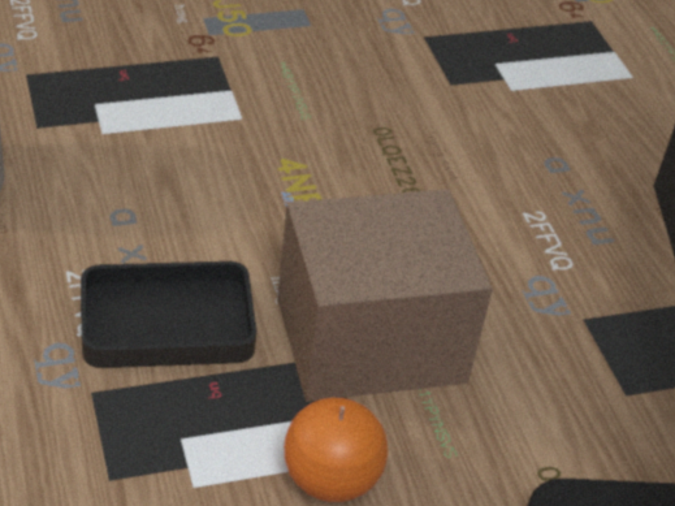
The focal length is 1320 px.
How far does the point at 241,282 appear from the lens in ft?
2.942

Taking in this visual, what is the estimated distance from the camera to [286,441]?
0.764 meters

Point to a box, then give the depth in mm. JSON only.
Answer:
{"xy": [380, 293], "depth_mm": 784}

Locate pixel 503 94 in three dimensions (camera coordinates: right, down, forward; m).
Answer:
(0.135, -0.129, 1.089)

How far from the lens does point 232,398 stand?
829 mm

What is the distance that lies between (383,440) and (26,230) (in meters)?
0.315

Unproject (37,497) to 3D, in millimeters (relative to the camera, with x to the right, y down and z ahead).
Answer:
(-175, 142, 760)

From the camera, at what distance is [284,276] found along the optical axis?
2.838 feet

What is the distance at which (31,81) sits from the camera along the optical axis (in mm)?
1042

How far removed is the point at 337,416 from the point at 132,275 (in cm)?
20.5

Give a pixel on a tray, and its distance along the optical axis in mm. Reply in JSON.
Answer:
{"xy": [167, 314], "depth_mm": 871}

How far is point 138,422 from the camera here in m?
0.807

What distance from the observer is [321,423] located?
29.59 inches

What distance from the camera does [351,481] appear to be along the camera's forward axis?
0.748m
